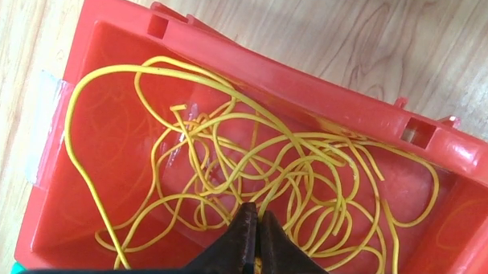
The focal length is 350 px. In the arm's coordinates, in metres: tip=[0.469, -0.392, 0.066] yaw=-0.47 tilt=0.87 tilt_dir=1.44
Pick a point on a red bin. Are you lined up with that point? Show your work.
Red bin: at (364, 116)
Where the gripper would land if lowered straight down: (284, 203)
Error right in the image ~ 0.046 m
Error up in the image ~ 0.038 m
Image right, in the arm's axes = (cos(yaw), sin(yaw)) = (cos(-0.47), sin(-0.47)) = (0.892, -0.453)
Image up, in the arm's axes = (-sin(yaw), cos(yaw)) = (0.453, 0.892)
Move = error right * image right + error up * image up = 0.046 * (0.892, -0.453) + 0.038 * (0.453, 0.892) = (0.058, 0.013) m
Target = tip + move = (0.469, -0.392) + (0.058, 0.013) = (0.527, -0.379) m
Length of the move = sqrt(0.058**2 + 0.013**2) = 0.059 m
Lined up (within 0.02 m)? 0.059 >= 0.02, so no
